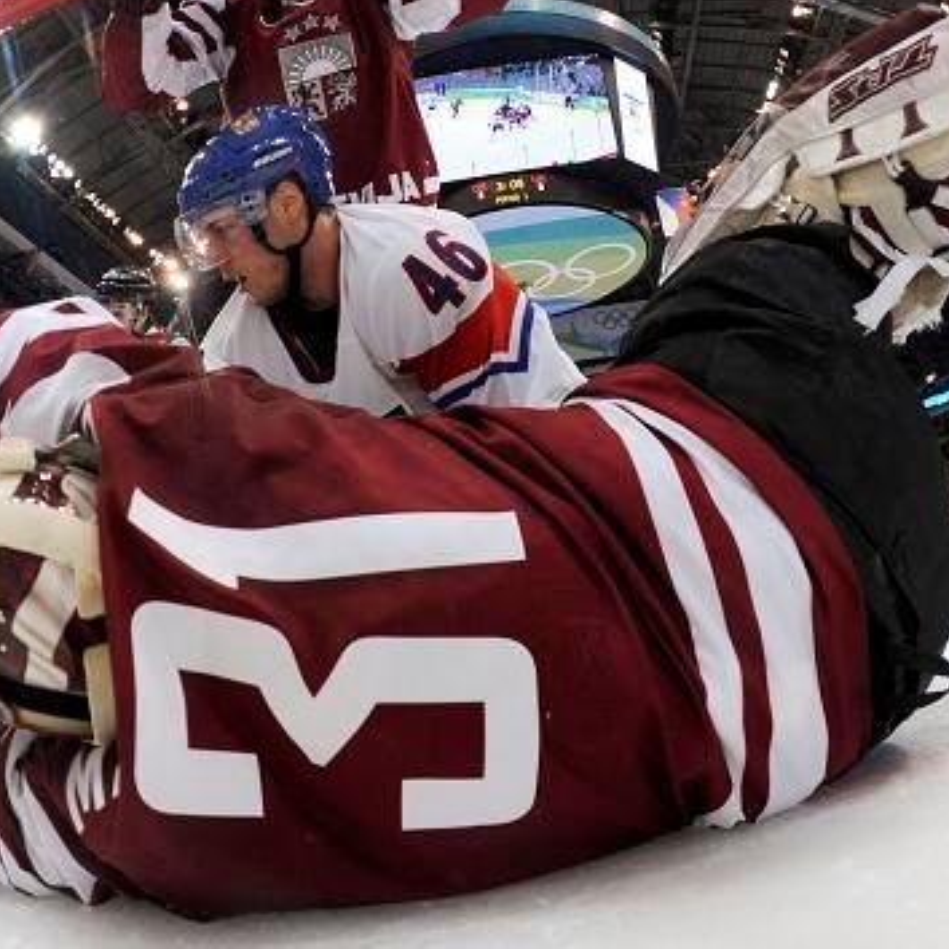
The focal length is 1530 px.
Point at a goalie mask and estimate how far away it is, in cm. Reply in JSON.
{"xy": [14, 588], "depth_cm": 144.0}
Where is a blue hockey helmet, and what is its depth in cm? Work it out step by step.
Position in the image: (250, 172)
Edges: (175, 223), (317, 127)
Size in pixels = √((317 - 175)² + (223 - 127)²) = 171 px
Real size ≈ 24.6 cm
Distance from the camera = focal length × real size / size in pixels = 1530 × 24.6 / 171 = 220.1 cm
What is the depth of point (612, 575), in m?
1.496
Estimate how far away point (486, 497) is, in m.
1.505
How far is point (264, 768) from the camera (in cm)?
142.5
